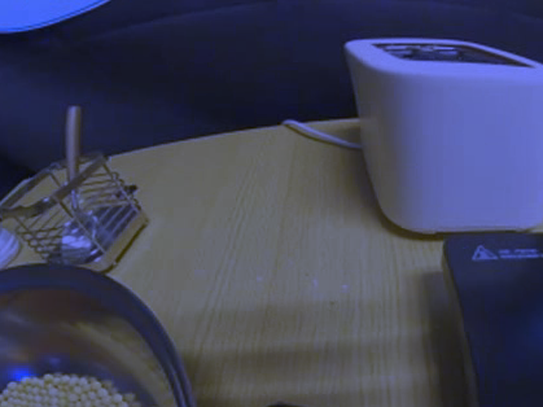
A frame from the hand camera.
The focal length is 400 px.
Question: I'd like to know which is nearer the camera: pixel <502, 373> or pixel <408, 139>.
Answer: Pixel <502, 373> is nearer the lens.

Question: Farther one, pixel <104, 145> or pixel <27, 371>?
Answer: Pixel <104, 145> is the farther one.

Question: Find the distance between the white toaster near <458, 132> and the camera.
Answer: I'd say 223 millimeters.

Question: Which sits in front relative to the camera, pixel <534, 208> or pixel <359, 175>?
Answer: That would be pixel <534, 208>.

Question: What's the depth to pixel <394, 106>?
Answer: I'd estimate 234 millimeters.

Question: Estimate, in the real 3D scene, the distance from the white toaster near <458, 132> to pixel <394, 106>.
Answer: Around 43 millimeters, point to point.

